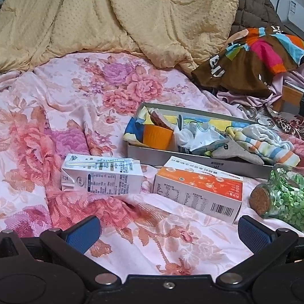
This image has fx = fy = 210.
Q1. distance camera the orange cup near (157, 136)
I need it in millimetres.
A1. approx. 381 millimetres

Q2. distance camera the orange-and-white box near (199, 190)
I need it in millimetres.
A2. approx. 280 millimetres

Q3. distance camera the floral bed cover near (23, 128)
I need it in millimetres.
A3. approx. 303 millimetres

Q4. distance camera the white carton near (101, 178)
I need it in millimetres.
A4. approx. 276 millimetres

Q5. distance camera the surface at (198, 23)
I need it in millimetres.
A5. approx. 875 millimetres

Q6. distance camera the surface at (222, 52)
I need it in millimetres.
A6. approx. 799 millimetres

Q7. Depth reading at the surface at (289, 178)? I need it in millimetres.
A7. approx. 323 millimetres

